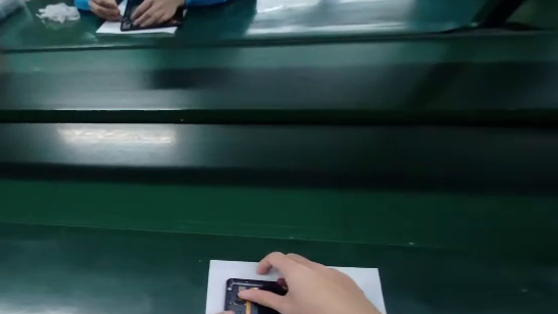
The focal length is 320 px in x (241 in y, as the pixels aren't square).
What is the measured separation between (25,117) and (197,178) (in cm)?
55.5

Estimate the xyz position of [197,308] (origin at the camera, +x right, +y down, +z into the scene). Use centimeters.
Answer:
(-8.0, 22.3, 31.8)

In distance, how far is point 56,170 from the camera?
466 millimetres

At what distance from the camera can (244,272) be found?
368 millimetres

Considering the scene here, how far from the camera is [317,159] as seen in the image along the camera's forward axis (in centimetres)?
63.8

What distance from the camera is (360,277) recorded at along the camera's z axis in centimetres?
39.7

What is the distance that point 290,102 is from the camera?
2.606 ft

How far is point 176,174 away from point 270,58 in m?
0.434

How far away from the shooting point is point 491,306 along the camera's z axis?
15.94 inches

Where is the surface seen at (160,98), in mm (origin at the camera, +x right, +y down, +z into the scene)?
(-253, -176, 743)

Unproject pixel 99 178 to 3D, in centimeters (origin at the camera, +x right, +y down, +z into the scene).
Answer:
(-27.7, 2.7, 47.2)

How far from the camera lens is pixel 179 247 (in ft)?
1.262

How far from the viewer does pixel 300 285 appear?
305 mm

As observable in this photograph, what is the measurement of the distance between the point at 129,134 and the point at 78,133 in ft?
0.306

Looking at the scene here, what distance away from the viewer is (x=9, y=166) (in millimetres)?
452
